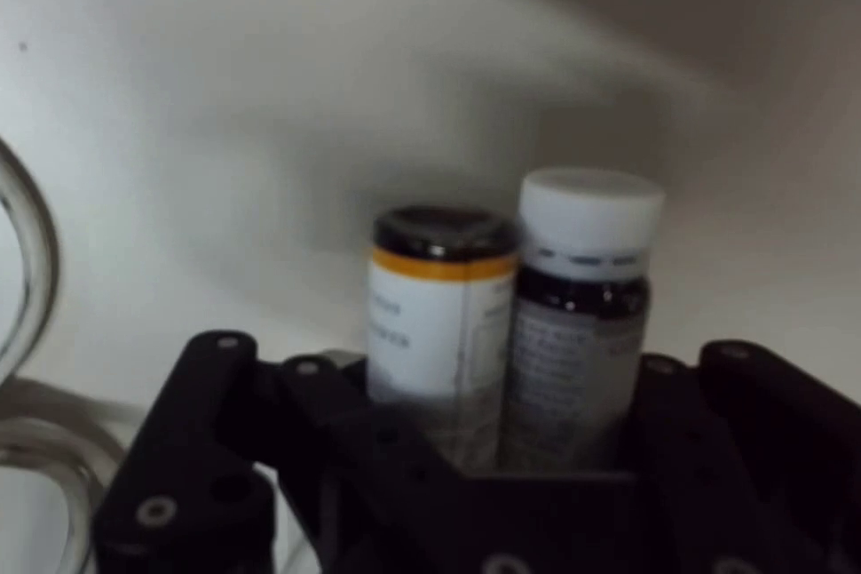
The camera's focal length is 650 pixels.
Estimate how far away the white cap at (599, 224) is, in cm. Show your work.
Physical size ≈ 2.3 cm
Edges: (519, 216), (654, 231)
Apparent size = √((654 - 519)² + (231 - 216)²) = 136 px
Distance from the camera = focal length · physical size / apparent size = 650 · 2.3 / 136 = 11.0 cm
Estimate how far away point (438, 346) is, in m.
0.111
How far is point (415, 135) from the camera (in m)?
0.217
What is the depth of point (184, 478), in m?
0.092
